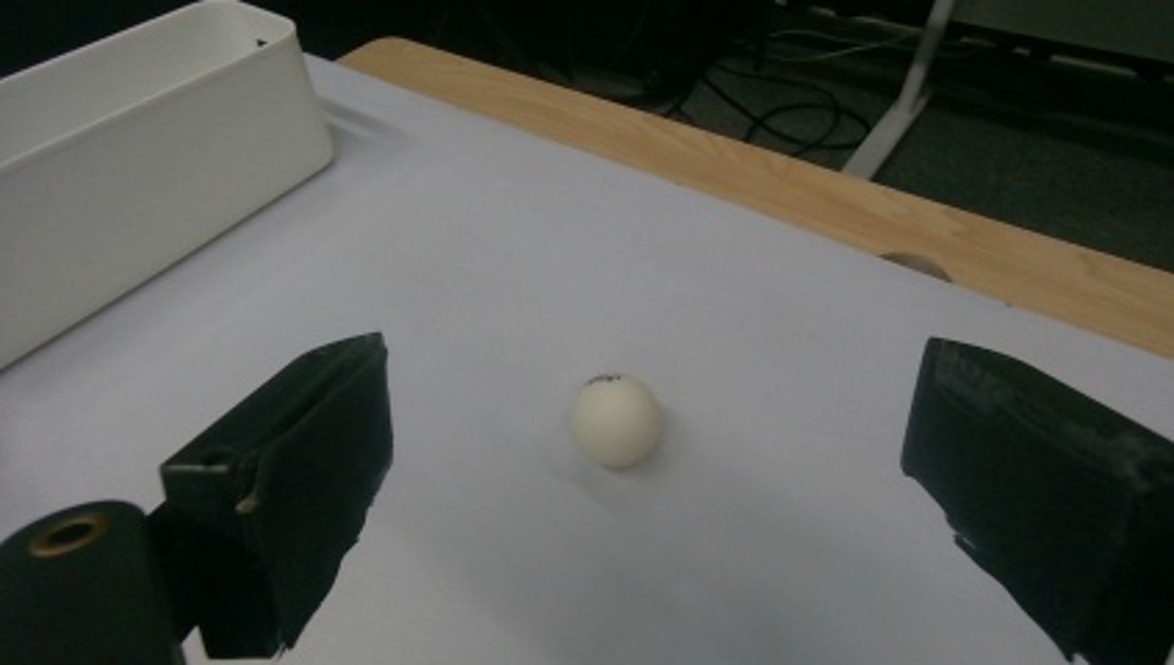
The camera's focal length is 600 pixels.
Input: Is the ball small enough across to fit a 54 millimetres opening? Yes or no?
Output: Yes
